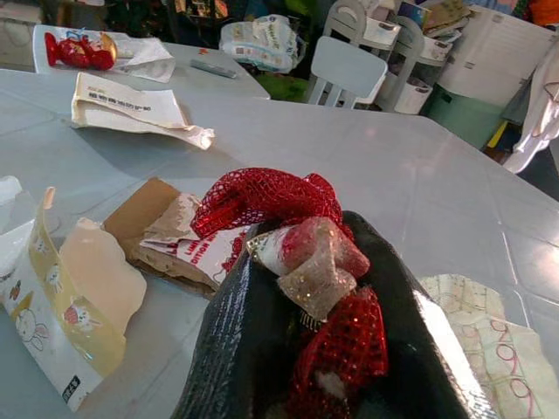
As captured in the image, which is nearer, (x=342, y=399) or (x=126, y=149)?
(x=342, y=399)

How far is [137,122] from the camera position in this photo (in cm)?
33.8

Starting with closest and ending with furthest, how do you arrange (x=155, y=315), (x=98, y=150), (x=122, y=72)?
(x=155, y=315)
(x=98, y=150)
(x=122, y=72)

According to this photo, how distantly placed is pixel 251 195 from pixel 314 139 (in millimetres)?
393

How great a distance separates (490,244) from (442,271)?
105 mm

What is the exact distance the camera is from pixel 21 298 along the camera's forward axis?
165mm

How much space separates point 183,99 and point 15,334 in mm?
313

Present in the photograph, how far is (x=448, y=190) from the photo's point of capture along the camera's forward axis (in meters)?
0.458

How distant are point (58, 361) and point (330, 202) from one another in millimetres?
143

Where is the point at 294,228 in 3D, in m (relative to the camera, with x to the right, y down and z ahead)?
(0.003, 0.004, 0.066)

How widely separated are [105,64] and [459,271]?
1.092 metres

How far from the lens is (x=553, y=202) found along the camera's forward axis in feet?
1.769

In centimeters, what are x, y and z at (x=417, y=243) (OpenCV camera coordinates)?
(13.3, 3.7, 33.5)

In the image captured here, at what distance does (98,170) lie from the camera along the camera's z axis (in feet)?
0.907

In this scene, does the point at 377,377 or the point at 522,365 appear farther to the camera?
the point at 522,365

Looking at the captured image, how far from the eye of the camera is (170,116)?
0.373 metres

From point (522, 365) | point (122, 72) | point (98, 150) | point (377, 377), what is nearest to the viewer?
point (377, 377)

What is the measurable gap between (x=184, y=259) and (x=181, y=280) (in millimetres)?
13

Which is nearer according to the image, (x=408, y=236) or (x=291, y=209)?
(x=291, y=209)

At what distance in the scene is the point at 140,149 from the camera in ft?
1.034

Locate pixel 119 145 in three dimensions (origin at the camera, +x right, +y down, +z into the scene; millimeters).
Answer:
(-138, -51, 310)

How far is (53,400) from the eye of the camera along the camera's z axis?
0.147 meters

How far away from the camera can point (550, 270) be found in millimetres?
373
